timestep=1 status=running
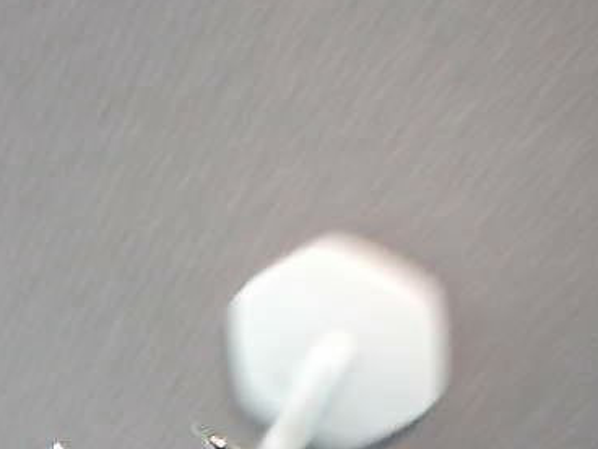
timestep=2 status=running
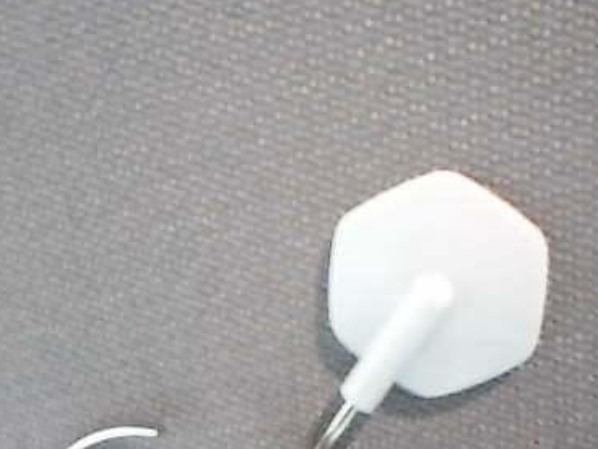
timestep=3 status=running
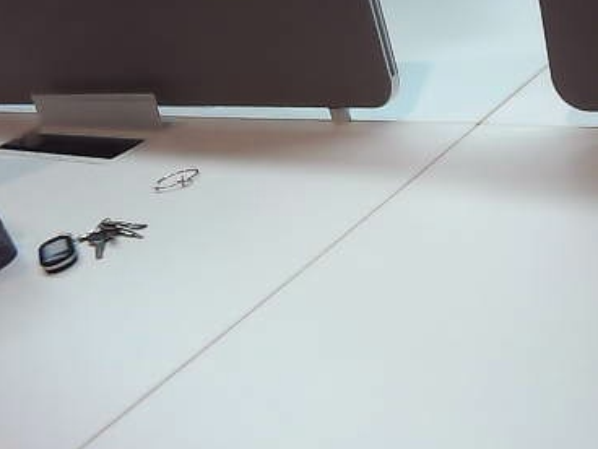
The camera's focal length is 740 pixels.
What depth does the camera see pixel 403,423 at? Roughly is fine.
It's 42 cm away.

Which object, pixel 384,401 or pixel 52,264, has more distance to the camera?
The more distant is pixel 52,264.

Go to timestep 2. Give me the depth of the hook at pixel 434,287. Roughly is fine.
It's about 10 cm away.

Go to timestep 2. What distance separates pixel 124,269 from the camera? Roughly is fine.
About 11 cm.

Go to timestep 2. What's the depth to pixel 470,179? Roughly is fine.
I'd estimate 9 cm.

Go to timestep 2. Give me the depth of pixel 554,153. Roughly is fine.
I'd say 9 cm.

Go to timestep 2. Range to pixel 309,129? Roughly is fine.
Its depth is about 10 cm.

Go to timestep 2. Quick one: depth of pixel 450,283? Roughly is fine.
I'd say 10 cm.

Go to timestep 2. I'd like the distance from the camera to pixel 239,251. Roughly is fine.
The depth is 11 cm.

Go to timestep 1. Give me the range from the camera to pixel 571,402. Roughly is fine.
About 10 cm from the camera.

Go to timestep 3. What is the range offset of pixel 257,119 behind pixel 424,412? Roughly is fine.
61 cm.

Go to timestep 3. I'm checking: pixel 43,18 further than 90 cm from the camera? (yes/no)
Yes

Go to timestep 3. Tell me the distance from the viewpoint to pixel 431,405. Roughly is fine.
I'd say 42 cm.

